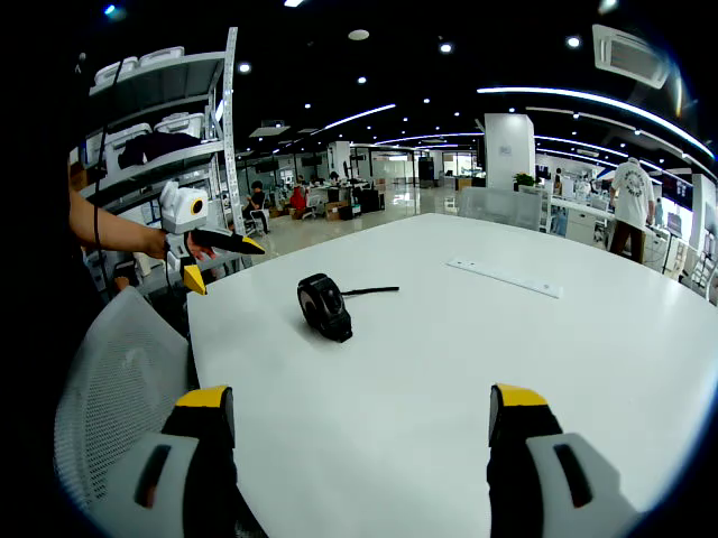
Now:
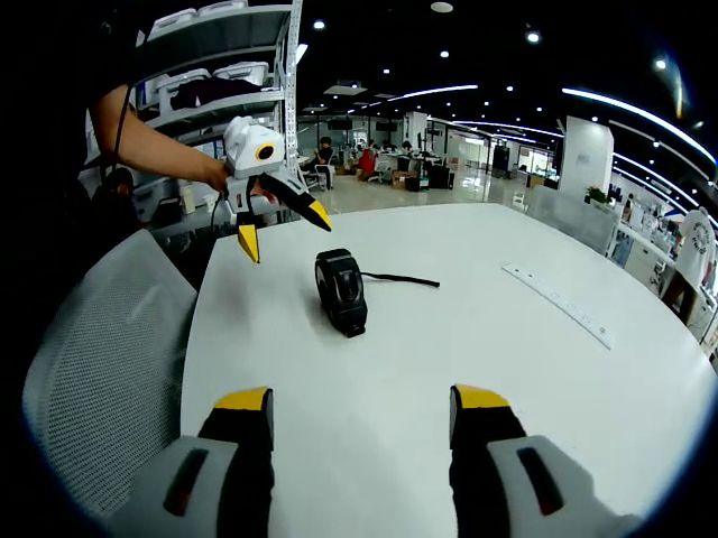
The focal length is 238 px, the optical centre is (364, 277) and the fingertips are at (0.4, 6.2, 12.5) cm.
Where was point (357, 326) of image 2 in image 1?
[347, 331]
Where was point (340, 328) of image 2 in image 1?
[331, 337]
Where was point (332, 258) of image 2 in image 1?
[314, 281]
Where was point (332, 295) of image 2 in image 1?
[321, 310]
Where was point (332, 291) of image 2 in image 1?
[321, 307]
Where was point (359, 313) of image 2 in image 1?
[345, 320]
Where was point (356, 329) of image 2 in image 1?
[347, 334]
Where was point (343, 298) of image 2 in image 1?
[331, 311]
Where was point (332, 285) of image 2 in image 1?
[320, 302]
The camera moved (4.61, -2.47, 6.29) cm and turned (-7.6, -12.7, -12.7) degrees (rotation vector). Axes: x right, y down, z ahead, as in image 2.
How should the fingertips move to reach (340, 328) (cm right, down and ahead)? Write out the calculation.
Match in image 1: (331, 337)
Lens distortion: small
With the camera's turn undone = (331, 337) rotated by (7.6, 12.7, 12.7) degrees = (375, 301)
Disparity in x = 375 - 340 = 35 px
Pixels from centre = 375 - 364 = 11 px
Depth = (focal length · move right - pixels from centre · move ahead) / disparity = (238 · 4.61 - 11 · 6.29) / 35 = (1097.18 - 69.19) / 35 = 1027.99 / 35 = 29.4 cm
Right of the camera ≈ -3.0 cm
Down from the camera ≈ 6.5 cm
From the fingertips = (right, down, depth) - fingertips = (-3.0, 6.5, 29.4) - (0.4, 6.2, 12.5) = (-3.4, 0.3, 16.9) cm
Between the fingers? no
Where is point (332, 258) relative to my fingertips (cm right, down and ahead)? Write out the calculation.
Match in image 1: (314, 281)
Lens distortion: small
With the camera's turn undone = (314, 281) rotated by (7.6, 12.7, 12.7) degrees = (371, 244)
Disparity in x = 371 - 332 = 39 px
Pixels from centre = 371 - 364 = 7 px
Depth = (focal length · move right - pixels from centre · move ahead) / disparity = (238 · 4.61 - 7 · 6.29) / 39 = (1097.18 - 44.03) / 39 = 1053.15 / 39 = 27.0 cm
Right of the camera = (x - centre x) · depth / focal length = (332 - 364) · 27.0 / 238 = -3.6 cm
Down from the camera = (y - centre y) · depth / focal length = (258 - 277) · 27.0 / 238 = -2.2 cm
From the fingertips = (right, down, depth) - fingertips = (-3.6, -2.2, 27.0) - (0.4, 6.2, 12.5) = (-4.0, -8.4, 14.5) cm
Between the fingers? no
